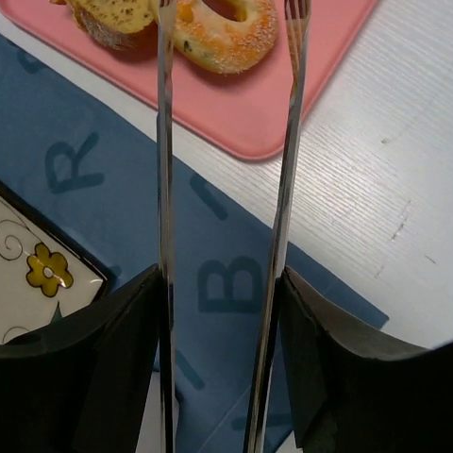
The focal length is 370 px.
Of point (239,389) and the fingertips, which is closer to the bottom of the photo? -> Point (239,389).
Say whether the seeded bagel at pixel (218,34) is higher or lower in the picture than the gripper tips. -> Higher.
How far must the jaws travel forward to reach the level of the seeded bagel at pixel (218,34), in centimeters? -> 18.0
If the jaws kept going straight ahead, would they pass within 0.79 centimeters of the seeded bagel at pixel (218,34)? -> No.
